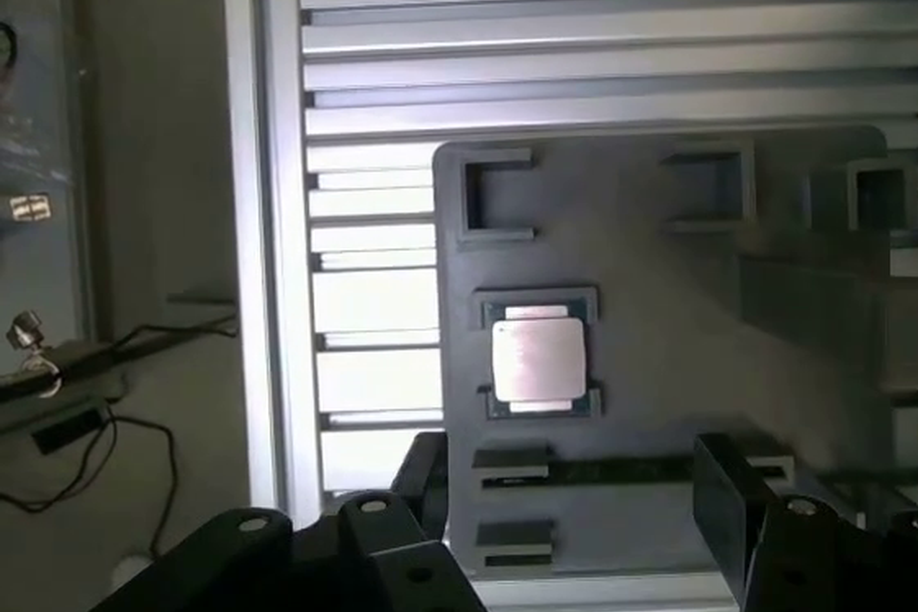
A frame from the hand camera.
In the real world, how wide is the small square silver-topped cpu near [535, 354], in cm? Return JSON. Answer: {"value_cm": 4.1}
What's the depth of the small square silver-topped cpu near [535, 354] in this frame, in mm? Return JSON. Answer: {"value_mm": 290}
